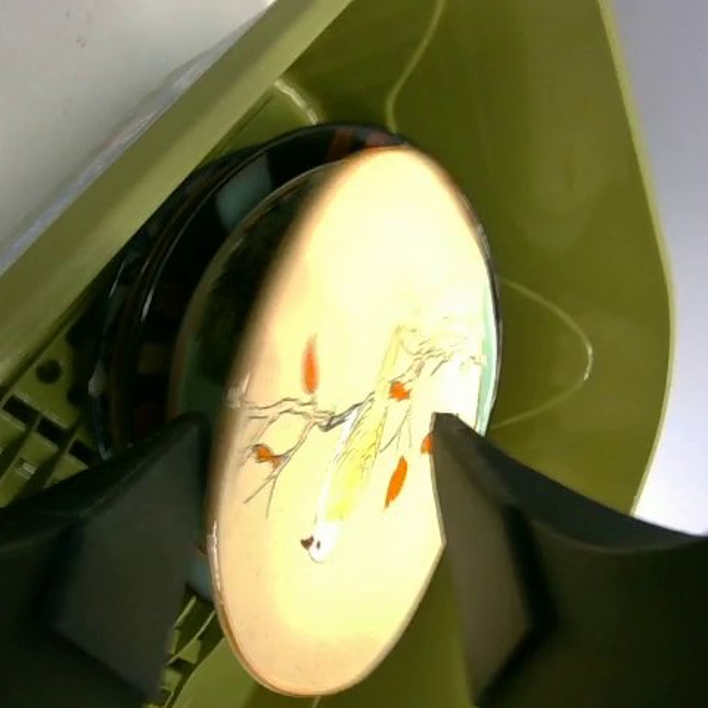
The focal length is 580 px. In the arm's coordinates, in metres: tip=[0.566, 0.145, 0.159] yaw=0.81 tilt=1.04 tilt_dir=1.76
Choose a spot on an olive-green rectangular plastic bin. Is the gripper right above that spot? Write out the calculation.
Olive-green rectangular plastic bin: at (558, 221)
Spot straight below the gripper: (299, 420)
Offset right in the image ≈ 0.169 m
Offset up in the image ≈ 0.069 m
Image right, in the arm's axes = (cos(yaw), sin(yaw)) = (cos(0.81), sin(0.81)) = (0.689, 0.724)
Image up, in the arm's axes = (-sin(yaw), cos(yaw)) = (-0.724, 0.689)
Move = offset right × image right + offset up × image up = 0.169 × (0.689, 0.724) + 0.069 × (-0.724, 0.689) = (0.066, 0.170) m
Target = tip + move = (0.566, 0.145) + (0.066, 0.170) = (0.632, 0.315) m
Distance to move = √(0.066² + 0.170²) = 0.182 m
Lined up (within 0.02 m)? 0.182 ≥ 0.02, so no
